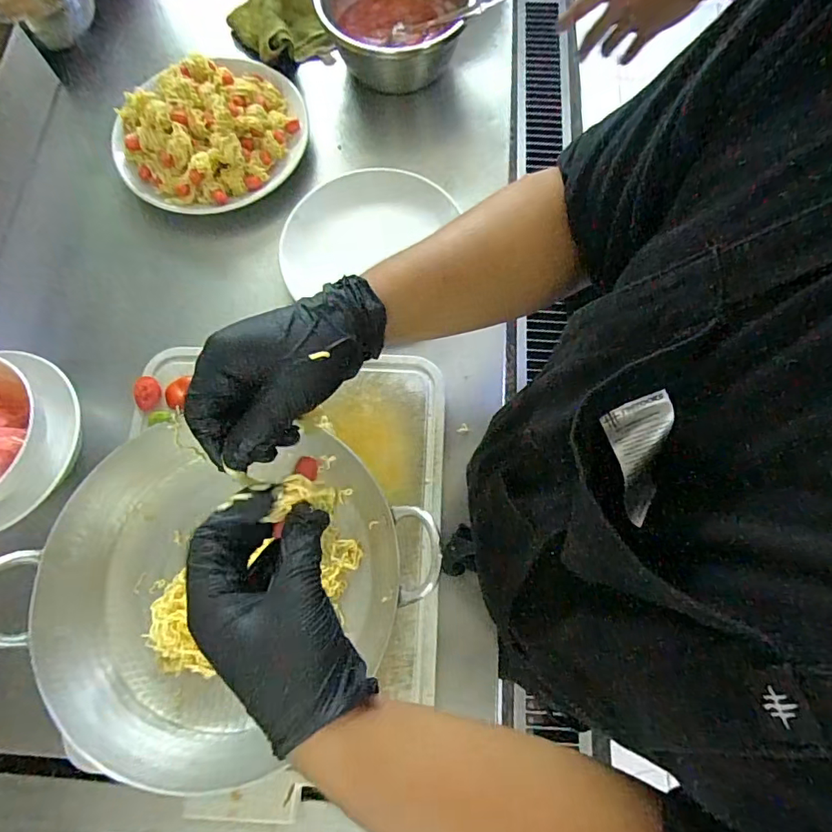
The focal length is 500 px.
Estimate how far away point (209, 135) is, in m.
0.63
